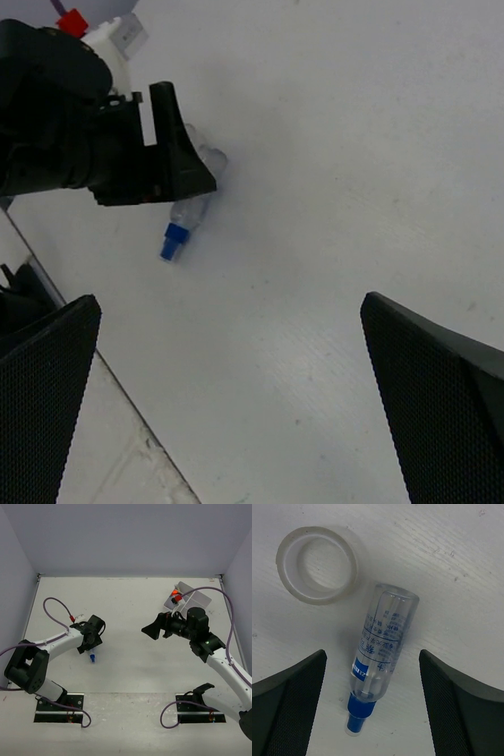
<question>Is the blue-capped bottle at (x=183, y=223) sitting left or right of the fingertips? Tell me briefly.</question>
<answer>Easy: left.</answer>
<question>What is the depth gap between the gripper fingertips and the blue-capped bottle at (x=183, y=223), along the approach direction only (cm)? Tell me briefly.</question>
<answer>Looks like 23.1cm.</answer>
